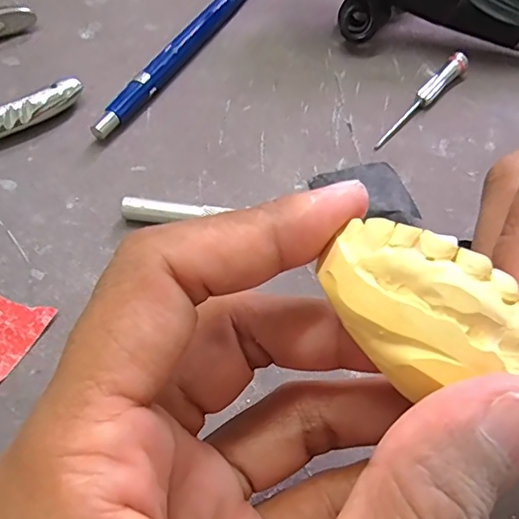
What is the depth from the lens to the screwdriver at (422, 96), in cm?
20.9
